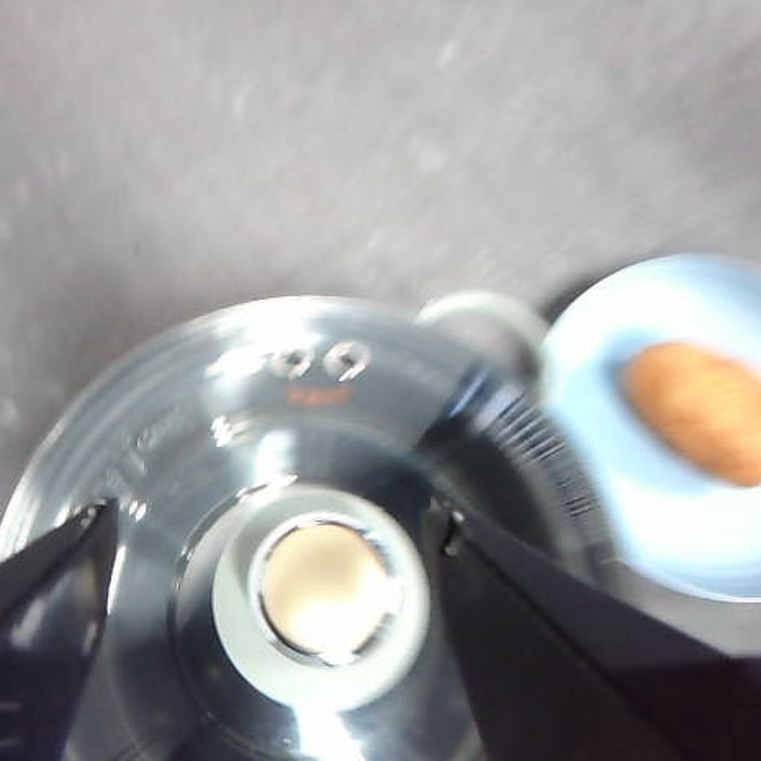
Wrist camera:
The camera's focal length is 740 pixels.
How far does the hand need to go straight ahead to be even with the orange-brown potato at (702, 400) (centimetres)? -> About 25.1 centimetres.
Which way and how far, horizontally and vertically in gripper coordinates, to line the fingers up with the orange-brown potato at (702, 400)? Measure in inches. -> Move 9.0 inches right and 3.2 inches down.
